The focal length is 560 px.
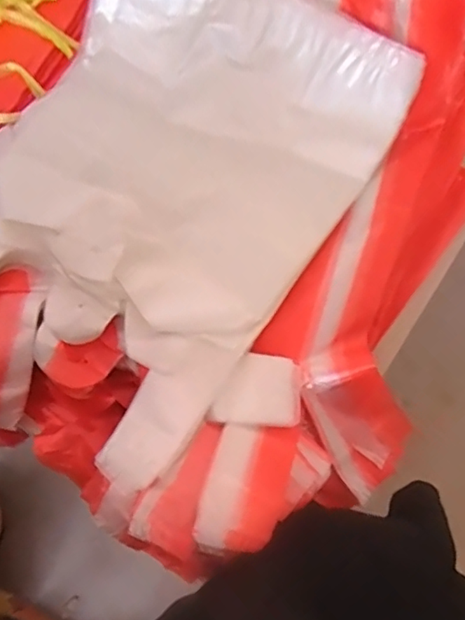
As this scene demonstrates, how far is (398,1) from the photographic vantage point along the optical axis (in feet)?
1.55

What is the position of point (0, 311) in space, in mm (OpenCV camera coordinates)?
(-189, 3, 457)

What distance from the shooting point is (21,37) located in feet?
2.21

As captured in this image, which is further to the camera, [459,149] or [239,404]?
[459,149]

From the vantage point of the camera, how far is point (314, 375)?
0.42m

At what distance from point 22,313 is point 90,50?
26.0 centimetres

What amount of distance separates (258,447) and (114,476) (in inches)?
4.29

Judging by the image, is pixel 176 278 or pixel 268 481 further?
pixel 176 278

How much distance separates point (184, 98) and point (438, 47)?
205 mm

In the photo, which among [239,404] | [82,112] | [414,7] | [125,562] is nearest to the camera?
[239,404]

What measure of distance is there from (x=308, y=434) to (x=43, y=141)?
328mm

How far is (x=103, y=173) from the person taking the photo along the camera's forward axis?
478 millimetres

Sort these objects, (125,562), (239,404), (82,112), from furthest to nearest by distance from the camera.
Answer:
(125,562)
(82,112)
(239,404)

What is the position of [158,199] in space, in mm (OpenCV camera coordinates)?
(-61, -87, 476)

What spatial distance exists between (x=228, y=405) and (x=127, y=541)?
136 millimetres

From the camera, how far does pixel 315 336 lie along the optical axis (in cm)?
43.8

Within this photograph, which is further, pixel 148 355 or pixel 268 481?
pixel 148 355

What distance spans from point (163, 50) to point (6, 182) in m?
0.18

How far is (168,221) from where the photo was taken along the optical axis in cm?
46.9

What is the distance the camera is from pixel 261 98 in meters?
0.51

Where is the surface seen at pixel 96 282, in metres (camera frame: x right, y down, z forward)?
(-0.104, -0.019, 0.434)

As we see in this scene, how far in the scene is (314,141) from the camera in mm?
506

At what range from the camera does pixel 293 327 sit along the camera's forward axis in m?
0.44
